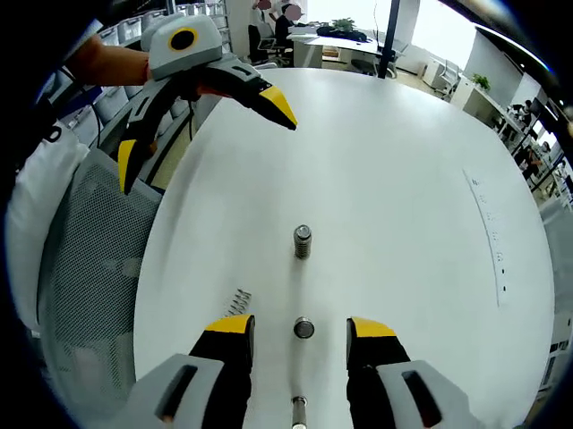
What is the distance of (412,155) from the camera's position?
0.931 ft

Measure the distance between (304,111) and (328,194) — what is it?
0.215 metres

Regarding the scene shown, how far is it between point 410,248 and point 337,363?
16.3 centimetres

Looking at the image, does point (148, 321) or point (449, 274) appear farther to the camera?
point (449, 274)

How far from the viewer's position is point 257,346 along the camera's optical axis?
0.550 feet

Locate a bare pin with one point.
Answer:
(297, 407)

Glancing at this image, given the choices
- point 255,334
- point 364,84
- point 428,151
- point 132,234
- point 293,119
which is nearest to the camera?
point 293,119

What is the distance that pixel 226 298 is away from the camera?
18.9 centimetres

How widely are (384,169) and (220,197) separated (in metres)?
0.248

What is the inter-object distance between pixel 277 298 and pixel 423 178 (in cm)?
29.4

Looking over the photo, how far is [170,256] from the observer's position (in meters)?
0.208

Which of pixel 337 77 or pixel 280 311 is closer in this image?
pixel 280 311

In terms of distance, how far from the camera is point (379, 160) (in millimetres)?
274

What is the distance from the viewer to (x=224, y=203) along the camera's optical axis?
9.43 inches

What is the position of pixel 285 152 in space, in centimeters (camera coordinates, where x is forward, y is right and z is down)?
(27.8, -1.5, -11.9)

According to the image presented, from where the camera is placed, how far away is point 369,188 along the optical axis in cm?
24.9

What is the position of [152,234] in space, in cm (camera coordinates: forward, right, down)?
(22.1, -20.7, 0.8)

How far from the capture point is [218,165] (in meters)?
0.270
